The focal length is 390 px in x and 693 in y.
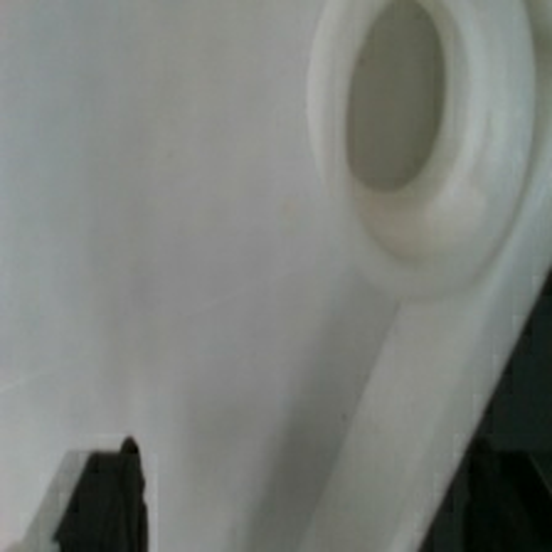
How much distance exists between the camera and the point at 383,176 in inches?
3.51

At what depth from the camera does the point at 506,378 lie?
99mm

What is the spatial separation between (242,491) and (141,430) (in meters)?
0.03

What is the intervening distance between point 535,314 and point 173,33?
9.3 cm

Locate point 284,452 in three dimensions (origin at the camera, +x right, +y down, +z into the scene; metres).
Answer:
(0.001, 0.026, 0.101)

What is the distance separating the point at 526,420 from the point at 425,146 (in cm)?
5.0

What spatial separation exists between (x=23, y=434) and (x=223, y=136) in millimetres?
66

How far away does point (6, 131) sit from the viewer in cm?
8.5

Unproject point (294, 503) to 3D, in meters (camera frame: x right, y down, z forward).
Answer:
(0.004, 0.035, 0.104)

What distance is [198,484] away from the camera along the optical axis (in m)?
0.10

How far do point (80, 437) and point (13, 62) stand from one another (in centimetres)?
5.2

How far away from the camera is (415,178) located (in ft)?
0.29

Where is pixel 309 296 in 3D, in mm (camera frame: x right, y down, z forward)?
(7, 3, 94)

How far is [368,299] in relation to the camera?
0.308 ft

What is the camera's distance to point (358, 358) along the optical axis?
0.10 m

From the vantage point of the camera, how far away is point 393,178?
0.293 ft

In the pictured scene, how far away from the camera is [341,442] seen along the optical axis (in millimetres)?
101

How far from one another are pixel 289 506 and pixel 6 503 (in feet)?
0.24
